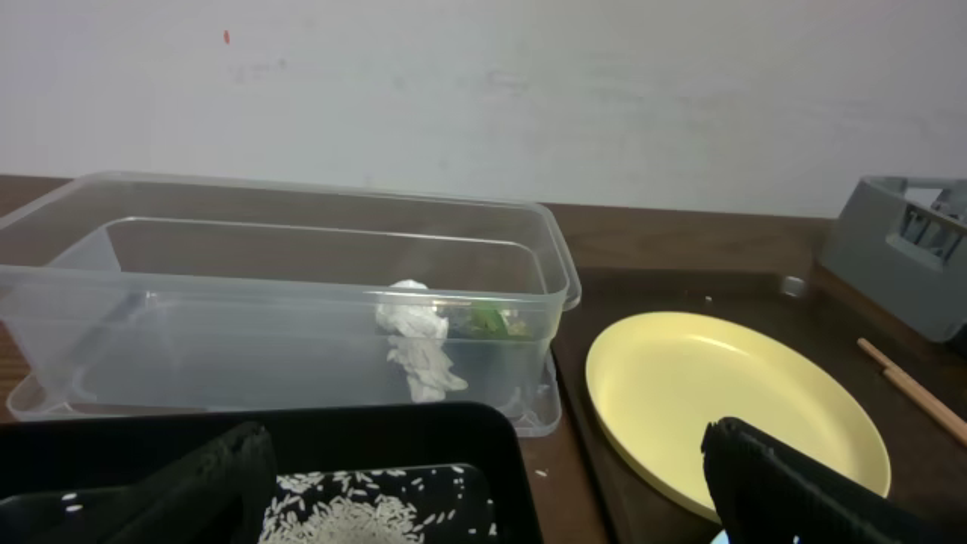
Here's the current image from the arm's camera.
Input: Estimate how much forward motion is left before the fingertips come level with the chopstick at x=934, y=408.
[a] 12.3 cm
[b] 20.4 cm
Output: [b] 20.4 cm
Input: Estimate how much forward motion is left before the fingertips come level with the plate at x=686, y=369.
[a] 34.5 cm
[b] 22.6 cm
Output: [b] 22.6 cm
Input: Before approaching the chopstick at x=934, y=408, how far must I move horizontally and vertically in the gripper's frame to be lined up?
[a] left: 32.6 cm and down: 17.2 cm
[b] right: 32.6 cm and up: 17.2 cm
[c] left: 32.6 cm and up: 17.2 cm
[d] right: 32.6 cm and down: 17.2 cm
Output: [d] right: 32.6 cm and down: 17.2 cm
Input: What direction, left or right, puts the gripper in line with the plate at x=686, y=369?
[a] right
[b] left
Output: [a] right
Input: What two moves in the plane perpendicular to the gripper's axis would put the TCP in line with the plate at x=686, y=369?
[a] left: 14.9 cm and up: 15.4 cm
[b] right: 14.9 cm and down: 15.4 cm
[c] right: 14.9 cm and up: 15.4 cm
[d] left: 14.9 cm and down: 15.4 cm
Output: [b] right: 14.9 cm and down: 15.4 cm
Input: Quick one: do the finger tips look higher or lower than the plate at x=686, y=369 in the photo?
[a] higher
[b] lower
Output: [b] lower
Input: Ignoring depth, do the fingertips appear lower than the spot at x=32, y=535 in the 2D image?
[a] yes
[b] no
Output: [b] no
